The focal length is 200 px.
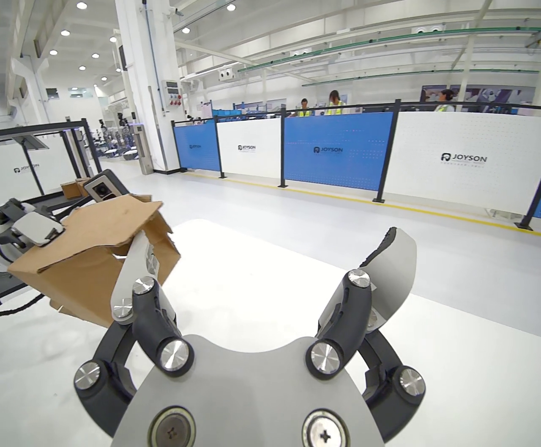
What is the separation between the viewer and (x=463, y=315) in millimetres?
326

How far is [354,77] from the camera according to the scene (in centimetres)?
451.5

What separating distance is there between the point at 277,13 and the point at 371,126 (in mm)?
4355

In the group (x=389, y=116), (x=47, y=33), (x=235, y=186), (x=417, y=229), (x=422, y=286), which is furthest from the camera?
(x=47, y=33)

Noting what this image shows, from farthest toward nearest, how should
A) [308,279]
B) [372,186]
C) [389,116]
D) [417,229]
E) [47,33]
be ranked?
[47,33] → [372,186] → [389,116] → [417,229] → [308,279]

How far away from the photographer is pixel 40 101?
4125 millimetres

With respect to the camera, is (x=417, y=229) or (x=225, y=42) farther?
(x=225, y=42)

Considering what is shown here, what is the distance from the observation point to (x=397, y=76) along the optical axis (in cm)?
415.4

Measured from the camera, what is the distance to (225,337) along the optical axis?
0.336 metres

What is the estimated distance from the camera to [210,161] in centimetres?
360.9

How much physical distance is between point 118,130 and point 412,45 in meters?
6.640

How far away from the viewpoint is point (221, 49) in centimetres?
513.1

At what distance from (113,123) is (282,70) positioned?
4.279m

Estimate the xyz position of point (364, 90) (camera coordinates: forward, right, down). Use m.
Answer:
(4.521, 2.481, -3.011)

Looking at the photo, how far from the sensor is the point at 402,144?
211.3 cm

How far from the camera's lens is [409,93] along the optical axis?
4150 mm

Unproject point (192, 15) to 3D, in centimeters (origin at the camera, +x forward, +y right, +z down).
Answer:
(393.3, -130.2, -419.8)

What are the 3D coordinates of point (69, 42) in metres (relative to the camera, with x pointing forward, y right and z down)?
(4.279, -4.251, -4.099)

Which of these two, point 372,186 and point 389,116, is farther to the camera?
point 372,186

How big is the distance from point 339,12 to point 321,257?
547.0cm

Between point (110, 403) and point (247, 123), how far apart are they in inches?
129.13

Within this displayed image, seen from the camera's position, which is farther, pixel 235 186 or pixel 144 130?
pixel 144 130

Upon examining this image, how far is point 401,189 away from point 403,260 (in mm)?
2723
